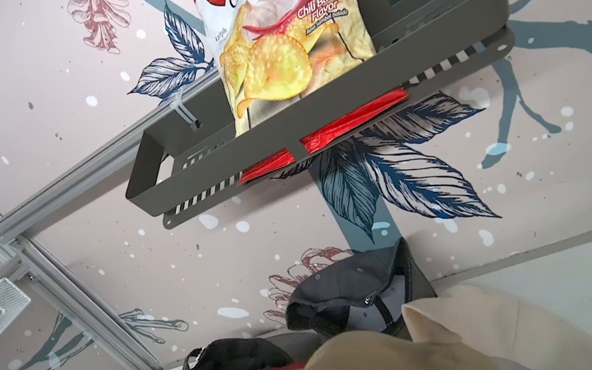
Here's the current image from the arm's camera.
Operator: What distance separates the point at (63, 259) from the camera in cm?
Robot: 67.4
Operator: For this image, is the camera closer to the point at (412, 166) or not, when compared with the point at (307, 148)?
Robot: No
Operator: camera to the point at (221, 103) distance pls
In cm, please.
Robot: 44.1
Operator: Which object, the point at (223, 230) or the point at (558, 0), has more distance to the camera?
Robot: point at (223, 230)
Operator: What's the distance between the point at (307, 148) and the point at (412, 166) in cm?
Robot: 24.7
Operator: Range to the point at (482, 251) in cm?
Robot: 57.0
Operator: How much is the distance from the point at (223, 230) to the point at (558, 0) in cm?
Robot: 54.5
